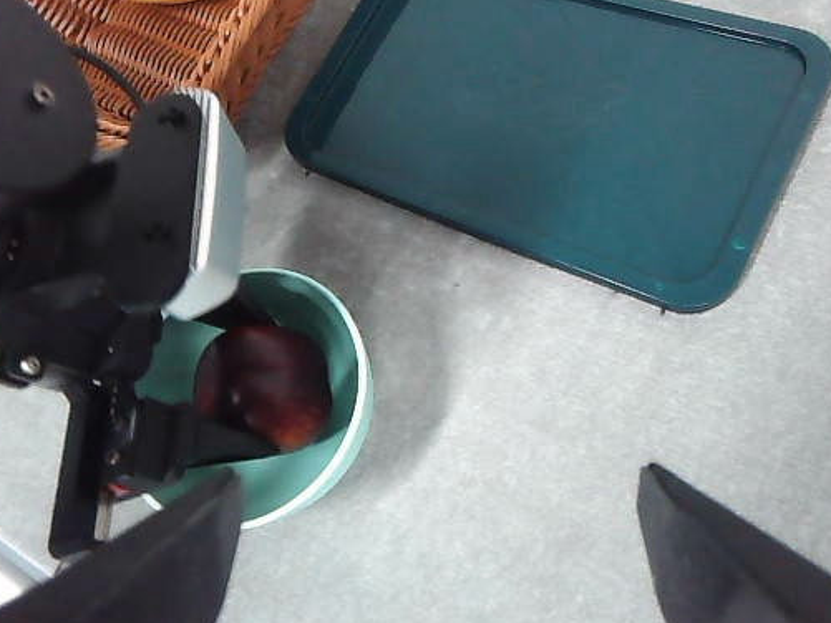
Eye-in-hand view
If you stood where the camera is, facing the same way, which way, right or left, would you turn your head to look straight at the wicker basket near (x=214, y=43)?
left
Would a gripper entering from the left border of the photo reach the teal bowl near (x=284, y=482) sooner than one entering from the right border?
yes
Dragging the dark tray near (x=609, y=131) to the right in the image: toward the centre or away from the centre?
away from the centre
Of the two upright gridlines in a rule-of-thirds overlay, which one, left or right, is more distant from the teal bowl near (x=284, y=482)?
right
